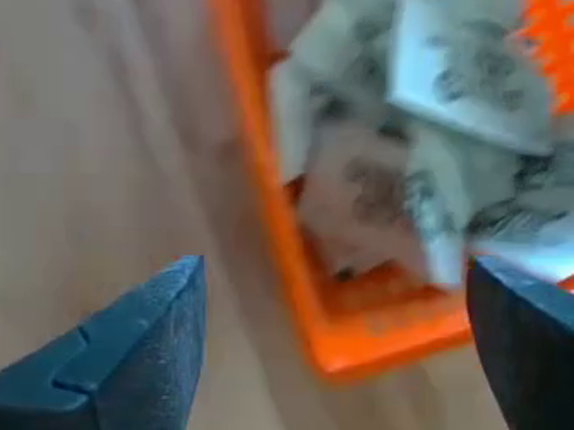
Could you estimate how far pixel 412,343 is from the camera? About 14 centimeters
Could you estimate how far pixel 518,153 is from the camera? About 17 centimeters
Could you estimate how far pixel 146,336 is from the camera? About 7 centimeters
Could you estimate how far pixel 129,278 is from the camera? About 19 centimeters
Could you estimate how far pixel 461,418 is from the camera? About 20 centimeters
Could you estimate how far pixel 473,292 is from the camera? About 10 centimeters
